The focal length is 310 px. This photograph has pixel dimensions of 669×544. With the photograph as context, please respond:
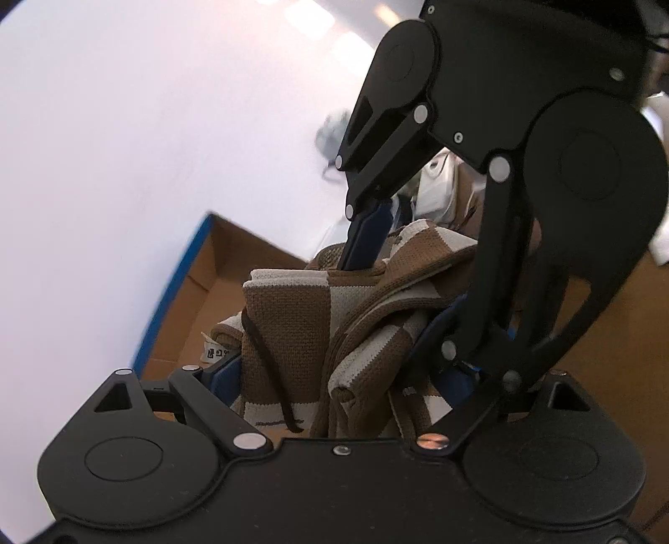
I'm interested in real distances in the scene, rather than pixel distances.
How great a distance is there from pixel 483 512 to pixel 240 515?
0.04 metres

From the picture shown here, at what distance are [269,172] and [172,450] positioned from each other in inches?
20.94

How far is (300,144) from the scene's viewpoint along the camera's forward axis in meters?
0.56

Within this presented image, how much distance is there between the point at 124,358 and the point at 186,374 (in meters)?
0.42

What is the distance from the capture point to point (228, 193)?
0.48 metres

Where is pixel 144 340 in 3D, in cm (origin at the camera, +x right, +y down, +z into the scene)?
(-25.0, 8.1, 32.9)

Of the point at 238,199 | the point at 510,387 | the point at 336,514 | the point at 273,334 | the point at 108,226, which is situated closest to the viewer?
the point at 336,514

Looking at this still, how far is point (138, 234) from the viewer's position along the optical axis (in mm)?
403

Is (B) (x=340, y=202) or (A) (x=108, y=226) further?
(B) (x=340, y=202)

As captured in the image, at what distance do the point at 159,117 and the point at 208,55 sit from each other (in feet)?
0.55

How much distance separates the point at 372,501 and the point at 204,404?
52 mm

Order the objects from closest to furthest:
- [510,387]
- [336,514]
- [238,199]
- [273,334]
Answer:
[336,514], [510,387], [273,334], [238,199]

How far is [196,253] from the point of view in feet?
1.29

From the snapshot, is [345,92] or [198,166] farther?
[345,92]

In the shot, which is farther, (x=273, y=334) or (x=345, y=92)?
(x=345, y=92)

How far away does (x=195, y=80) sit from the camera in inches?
17.28

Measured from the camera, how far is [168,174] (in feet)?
1.40

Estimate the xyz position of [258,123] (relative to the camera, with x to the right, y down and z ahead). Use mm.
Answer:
(-154, -282, 511)

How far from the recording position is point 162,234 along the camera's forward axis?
16.74 inches

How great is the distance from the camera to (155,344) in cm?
37.1

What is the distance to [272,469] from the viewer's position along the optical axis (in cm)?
5.1

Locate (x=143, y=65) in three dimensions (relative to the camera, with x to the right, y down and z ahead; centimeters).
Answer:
(-35.9, -38.3, 37.8)

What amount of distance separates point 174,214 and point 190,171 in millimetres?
77
